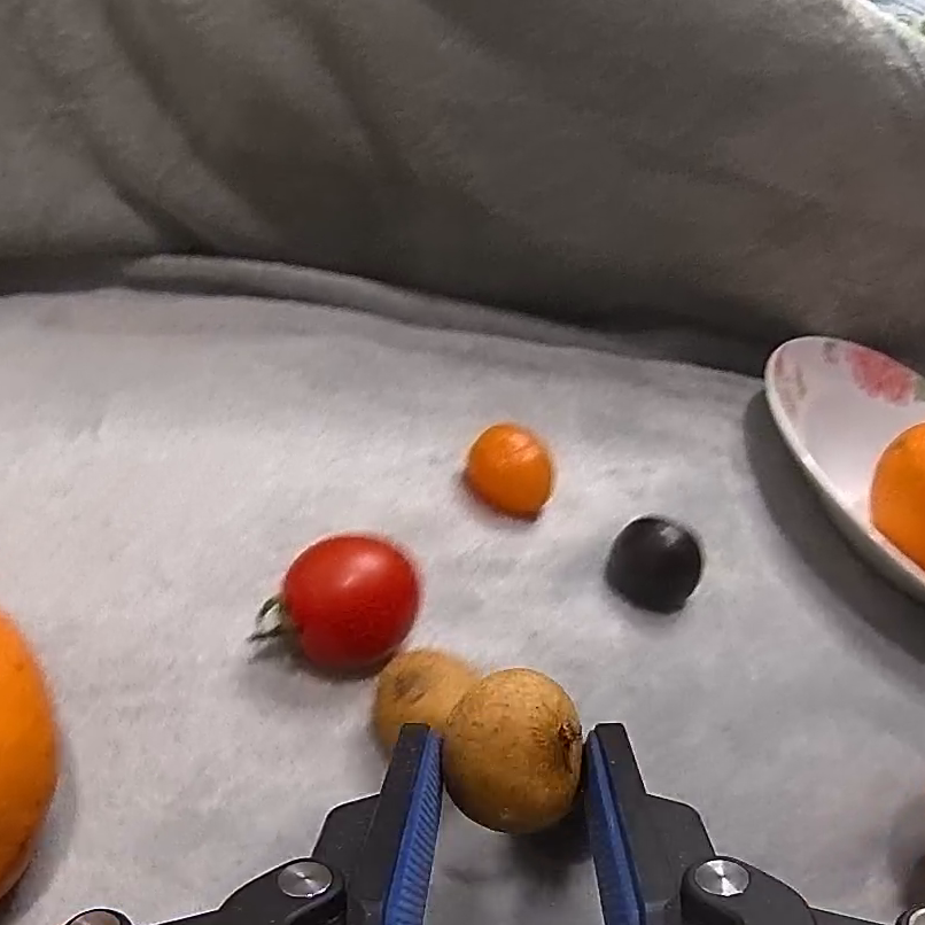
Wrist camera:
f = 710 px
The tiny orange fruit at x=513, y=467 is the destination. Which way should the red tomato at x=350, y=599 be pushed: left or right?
right
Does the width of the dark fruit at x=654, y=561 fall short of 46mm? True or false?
true
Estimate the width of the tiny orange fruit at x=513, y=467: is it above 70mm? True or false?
false
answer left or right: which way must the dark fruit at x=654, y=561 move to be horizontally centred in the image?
left
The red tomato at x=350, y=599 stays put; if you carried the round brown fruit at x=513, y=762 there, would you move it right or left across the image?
left
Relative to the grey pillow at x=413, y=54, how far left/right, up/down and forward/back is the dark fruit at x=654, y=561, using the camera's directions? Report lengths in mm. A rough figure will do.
right 74mm, then down 175mm, then forward 0mm
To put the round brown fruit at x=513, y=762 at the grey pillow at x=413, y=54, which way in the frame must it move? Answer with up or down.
up
